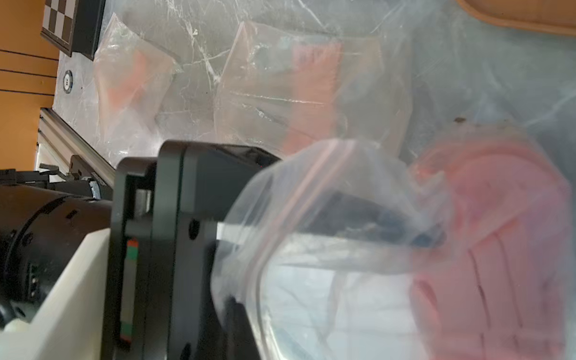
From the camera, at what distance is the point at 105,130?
16.10 inches

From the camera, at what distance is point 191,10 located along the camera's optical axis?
1.024 ft

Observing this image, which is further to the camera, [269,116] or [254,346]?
[269,116]

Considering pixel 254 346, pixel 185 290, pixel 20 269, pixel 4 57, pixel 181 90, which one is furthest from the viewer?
pixel 4 57

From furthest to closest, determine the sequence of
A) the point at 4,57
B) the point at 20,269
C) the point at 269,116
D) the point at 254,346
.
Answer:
the point at 4,57
the point at 269,116
the point at 20,269
the point at 254,346

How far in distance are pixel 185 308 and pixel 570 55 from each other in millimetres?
201

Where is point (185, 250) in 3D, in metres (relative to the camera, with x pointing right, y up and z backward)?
(-0.033, -0.020, -0.099)

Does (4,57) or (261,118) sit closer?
(261,118)

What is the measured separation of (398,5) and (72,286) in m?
0.223

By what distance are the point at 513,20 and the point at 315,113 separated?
0.118 metres

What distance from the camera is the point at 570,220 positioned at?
0.181 meters

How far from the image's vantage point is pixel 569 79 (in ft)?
0.574

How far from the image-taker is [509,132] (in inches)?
7.40

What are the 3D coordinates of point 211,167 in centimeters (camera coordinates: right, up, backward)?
(-2.4, 0.4, -9.6)

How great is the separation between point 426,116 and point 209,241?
155 mm

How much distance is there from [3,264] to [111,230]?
0.071 m

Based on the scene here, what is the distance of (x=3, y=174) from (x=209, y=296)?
0.177 m

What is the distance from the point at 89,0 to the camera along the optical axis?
39.8 centimetres

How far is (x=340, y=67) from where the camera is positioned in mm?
232

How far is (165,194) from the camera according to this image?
9.5cm

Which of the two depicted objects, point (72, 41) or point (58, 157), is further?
point (58, 157)

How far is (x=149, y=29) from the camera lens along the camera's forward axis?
1.169 feet

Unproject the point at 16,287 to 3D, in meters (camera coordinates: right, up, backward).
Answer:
(-0.115, -0.043, -0.123)
